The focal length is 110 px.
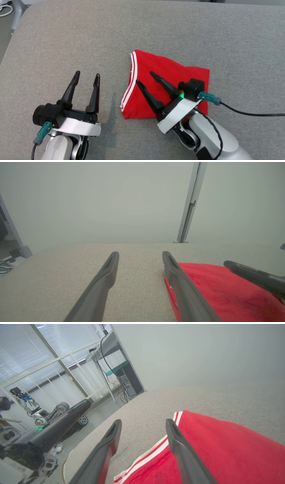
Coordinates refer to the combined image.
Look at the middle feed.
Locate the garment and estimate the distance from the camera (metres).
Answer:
(211, 286), 0.196 metres

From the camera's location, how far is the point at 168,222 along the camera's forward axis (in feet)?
2.23

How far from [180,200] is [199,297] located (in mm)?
663

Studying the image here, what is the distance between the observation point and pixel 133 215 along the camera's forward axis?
627 mm

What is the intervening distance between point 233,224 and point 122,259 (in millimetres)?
843

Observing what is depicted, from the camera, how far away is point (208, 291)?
0.19 m

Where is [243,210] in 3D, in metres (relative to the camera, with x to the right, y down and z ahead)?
(0.675, -0.244, 0.699)

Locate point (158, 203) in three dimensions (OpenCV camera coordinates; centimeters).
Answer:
(8.9, -24.9, 61.6)

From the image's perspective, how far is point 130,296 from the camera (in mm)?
208

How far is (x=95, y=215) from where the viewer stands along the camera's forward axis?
23.48 inches

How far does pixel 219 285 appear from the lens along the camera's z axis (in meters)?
0.20

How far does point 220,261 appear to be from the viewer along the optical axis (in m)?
0.32

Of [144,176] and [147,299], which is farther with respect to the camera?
[144,176]

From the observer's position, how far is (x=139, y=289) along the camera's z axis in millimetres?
223

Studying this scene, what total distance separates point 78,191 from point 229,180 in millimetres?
833

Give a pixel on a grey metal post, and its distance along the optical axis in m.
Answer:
(191, 207), 0.660 m

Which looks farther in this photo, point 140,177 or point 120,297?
point 140,177

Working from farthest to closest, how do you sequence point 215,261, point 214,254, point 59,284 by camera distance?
point 214,254, point 215,261, point 59,284

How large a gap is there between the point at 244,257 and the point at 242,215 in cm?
54.1
